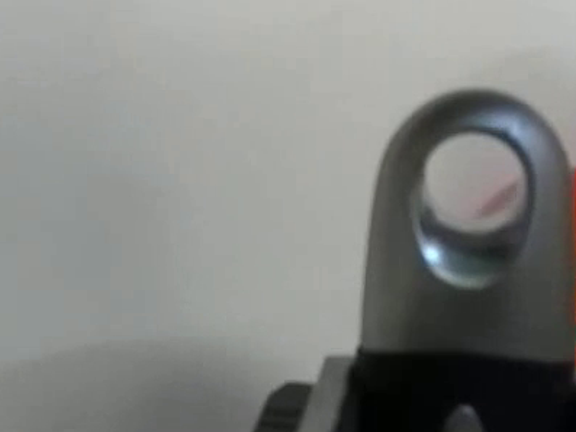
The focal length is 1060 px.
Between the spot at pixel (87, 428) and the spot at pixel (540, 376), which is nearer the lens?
The spot at pixel (540, 376)
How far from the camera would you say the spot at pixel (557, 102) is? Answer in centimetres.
29.4 centimeters
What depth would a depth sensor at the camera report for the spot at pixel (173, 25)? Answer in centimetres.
25.8 centimeters
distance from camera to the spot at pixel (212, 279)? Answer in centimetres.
28.2 centimeters
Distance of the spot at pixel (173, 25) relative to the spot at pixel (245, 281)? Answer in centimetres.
7.0 centimeters
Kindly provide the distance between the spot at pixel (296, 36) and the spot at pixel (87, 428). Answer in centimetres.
11.8 centimeters
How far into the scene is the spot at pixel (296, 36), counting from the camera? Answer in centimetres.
26.8 centimeters
